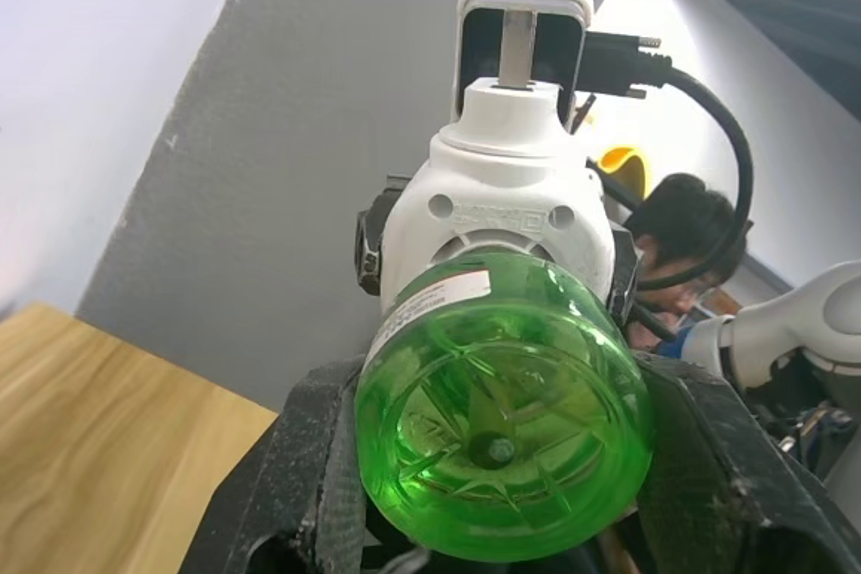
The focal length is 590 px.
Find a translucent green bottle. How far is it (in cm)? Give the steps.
Position in the image: (503, 408)
Endpoints: (357, 423), (645, 389)
Span in the image = sqrt((645 - 357)^2 + (423 - 389)^2) = 290 px
Actual span ≈ 4.1 cm
Depth = focal length * actual span / span in the image = 590 * 4.1 / 290 = 8.3 cm
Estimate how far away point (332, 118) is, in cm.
70.2
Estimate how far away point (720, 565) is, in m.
0.064
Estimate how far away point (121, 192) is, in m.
0.677
